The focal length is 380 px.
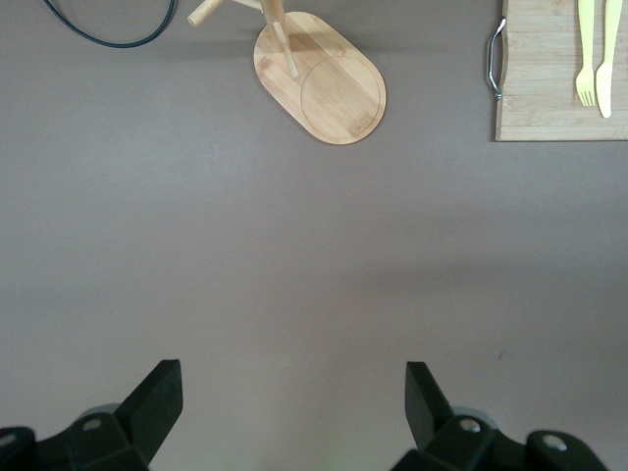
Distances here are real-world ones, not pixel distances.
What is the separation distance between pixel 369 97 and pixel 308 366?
44.7 cm

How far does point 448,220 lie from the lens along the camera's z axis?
613mm

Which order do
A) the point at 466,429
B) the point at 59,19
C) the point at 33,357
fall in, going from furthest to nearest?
the point at 33,357 → the point at 59,19 → the point at 466,429

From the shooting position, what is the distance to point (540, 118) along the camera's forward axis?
57.5 cm

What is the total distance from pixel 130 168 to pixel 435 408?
23.72 inches

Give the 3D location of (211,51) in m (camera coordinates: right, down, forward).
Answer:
(-0.159, -0.284, 0.569)

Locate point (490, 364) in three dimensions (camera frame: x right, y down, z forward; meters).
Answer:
(0.299, 0.216, 0.653)

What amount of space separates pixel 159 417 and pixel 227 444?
62.4 centimetres

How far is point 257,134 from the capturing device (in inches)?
23.19

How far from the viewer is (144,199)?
1.973ft

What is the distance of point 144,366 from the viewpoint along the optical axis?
0.644m

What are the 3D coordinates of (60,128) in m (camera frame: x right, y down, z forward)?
(-0.397, -0.173, 0.583)

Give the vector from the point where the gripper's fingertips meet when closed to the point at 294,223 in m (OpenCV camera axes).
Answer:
(-0.025, -0.089, 0.446)

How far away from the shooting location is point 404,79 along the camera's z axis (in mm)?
579

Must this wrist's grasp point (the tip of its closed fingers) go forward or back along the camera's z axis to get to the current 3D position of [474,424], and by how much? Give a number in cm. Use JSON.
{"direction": "back", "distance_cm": 6.0}

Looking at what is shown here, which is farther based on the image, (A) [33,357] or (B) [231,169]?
(A) [33,357]

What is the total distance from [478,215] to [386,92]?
9.61 inches

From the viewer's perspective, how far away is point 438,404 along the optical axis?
0.117 meters

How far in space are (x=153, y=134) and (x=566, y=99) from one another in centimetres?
63.4

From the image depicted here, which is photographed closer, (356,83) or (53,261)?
(356,83)

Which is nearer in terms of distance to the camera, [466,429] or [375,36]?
[466,429]

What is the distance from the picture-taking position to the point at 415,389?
0.135m

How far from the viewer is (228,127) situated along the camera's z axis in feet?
1.924

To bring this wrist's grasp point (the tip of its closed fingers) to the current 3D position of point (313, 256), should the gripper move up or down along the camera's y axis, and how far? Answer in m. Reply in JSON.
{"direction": "up", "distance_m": 0.035}

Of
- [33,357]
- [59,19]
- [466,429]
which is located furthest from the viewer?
[33,357]

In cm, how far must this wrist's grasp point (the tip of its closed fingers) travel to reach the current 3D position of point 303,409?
54.9

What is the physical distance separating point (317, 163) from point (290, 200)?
0.072 metres
